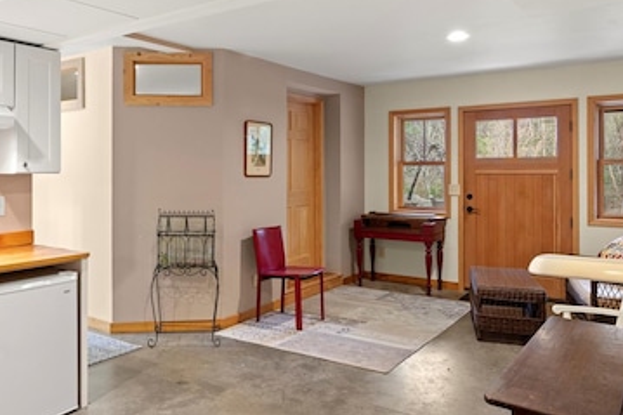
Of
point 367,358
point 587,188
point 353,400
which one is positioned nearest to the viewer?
point 353,400

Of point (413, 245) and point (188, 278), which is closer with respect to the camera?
point (188, 278)

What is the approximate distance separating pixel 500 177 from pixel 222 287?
336 centimetres

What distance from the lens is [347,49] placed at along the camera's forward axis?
522 cm

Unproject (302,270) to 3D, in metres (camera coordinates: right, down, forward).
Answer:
(-0.09, 0.57, 5.40)

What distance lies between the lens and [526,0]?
371 centimetres

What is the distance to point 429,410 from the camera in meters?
3.54

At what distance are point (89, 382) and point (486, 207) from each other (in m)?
4.69

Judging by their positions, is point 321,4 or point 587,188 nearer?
point 321,4

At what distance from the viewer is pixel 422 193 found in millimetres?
7290

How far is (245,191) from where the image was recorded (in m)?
5.41

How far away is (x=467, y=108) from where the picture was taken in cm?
685

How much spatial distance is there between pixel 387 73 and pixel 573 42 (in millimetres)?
1813

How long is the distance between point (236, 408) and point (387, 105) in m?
4.76

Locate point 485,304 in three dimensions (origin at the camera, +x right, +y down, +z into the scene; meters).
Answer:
(1.41, 0.81, 5.15)

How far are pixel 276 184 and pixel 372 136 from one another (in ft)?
6.61

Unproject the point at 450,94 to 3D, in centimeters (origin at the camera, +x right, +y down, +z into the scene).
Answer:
(150, -124, 694)

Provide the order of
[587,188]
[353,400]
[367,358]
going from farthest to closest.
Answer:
1. [587,188]
2. [367,358]
3. [353,400]

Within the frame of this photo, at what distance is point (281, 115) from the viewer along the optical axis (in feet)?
19.4

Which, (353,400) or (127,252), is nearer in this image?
(353,400)

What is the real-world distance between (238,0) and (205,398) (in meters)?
2.35

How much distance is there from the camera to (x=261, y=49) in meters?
5.10

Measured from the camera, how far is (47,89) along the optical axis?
372 cm
